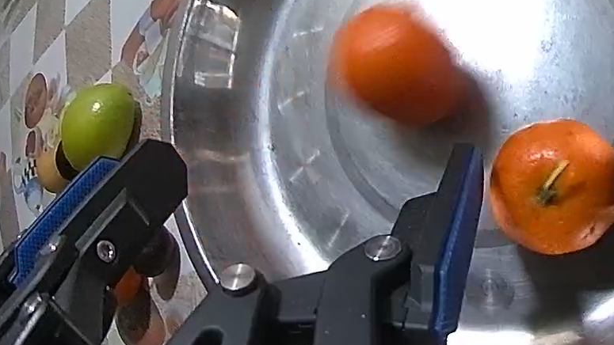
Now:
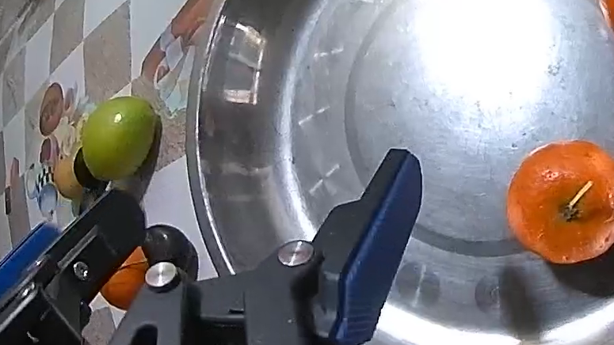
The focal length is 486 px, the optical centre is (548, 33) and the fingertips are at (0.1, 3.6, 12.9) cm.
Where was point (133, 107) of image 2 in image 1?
[112, 94]
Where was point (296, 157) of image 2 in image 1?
[275, 144]
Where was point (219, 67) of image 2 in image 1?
[194, 51]
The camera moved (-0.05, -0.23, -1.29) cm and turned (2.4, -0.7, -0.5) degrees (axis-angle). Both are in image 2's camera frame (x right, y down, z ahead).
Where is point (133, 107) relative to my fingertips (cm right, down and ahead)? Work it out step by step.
Same point in image 1: (112, 94)
Lens distortion: too large to triangulate
Depth by eye ≈ 17.7 cm
Right of the camera ≈ -21.0 cm
Down from the camera ≈ 3.7 cm
Offset = (right, down, depth) − fingertips = (-21.0, 3.7, 17.7) − (0.1, 3.6, 12.9) = (-21.1, 0.1, 4.8) cm
If I closed now, would that point be between the fingertips? no
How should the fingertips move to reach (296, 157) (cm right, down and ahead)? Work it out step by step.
Same point in image 1: (275, 144)
Lens distortion: too large to triangulate
Depth by eye ≈ 17.5 cm
Right of the camera ≈ -10.3 cm
Down from the camera ≈ 5.1 cm
Offset = (right, down, depth) − fingertips = (-10.3, 5.1, 17.5) − (0.1, 3.6, 12.9) = (-10.4, 1.5, 4.6) cm
If I closed now, would that point be between the fingertips? no
